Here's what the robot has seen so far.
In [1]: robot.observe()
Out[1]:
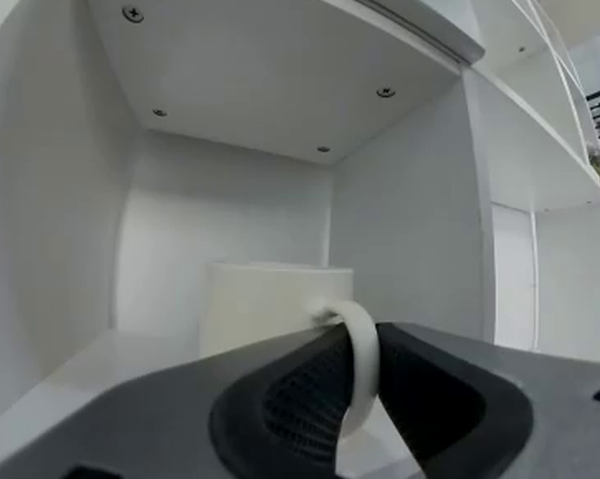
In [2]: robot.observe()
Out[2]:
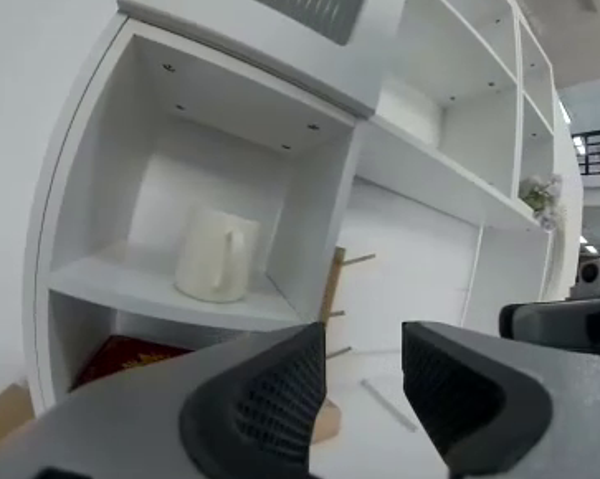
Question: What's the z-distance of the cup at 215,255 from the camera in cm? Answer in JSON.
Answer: {"estimate_cm": 25}

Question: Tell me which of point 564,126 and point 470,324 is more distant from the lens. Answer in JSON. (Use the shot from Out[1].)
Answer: {"estimate": "point 564,126"}

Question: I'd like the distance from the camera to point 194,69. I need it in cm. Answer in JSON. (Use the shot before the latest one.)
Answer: {"estimate_cm": 16}

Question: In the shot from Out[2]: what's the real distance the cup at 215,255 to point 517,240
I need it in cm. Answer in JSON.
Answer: {"estimate_cm": 82}

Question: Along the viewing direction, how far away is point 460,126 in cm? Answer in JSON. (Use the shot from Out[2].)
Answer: {"estimate_cm": 54}

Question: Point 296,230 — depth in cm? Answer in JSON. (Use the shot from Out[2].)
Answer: {"estimate_cm": 36}

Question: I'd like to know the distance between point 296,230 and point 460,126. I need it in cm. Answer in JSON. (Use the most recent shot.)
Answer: {"estimate_cm": 55}

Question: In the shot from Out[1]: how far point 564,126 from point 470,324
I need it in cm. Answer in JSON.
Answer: {"estimate_cm": 49}

